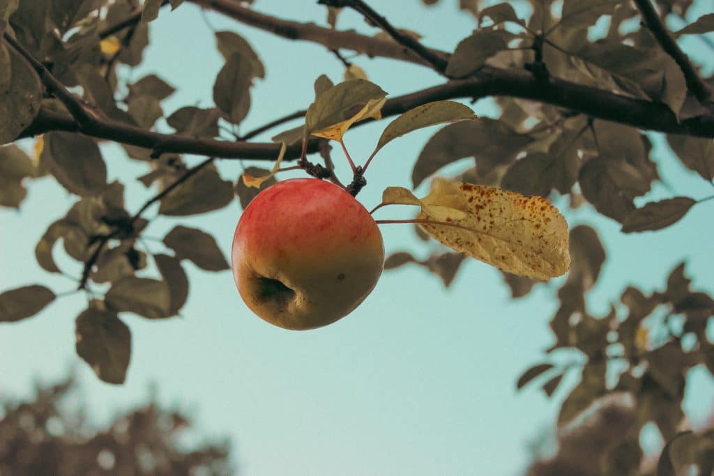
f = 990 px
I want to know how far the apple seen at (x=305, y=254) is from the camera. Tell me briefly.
Its depth is about 43.9 centimeters.
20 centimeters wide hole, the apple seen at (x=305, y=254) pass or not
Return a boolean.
true
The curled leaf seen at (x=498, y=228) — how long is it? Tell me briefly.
7.3 centimeters, roughly.
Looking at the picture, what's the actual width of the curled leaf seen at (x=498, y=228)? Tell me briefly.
It measures about 3.4 centimeters.
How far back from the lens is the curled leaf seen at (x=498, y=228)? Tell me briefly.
It's roughly 46.2 centimeters from the lens.
